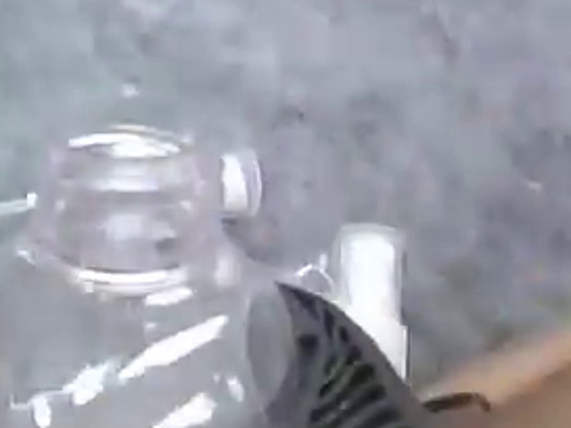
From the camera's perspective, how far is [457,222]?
27.1cm

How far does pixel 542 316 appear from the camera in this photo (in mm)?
271

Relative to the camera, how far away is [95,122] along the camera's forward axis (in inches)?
9.51

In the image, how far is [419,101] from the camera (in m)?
0.278

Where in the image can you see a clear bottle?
(111, 349)

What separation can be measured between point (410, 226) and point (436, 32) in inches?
2.45

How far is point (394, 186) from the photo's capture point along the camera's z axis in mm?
267

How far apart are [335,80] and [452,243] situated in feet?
0.183

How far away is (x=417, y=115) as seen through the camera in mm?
276

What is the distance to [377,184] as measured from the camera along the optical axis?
266 mm

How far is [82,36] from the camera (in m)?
0.248

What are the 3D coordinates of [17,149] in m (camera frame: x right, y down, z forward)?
(-0.068, -0.016, 0.233)

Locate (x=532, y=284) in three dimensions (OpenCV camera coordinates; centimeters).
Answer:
(6.7, 1.9, 27.3)
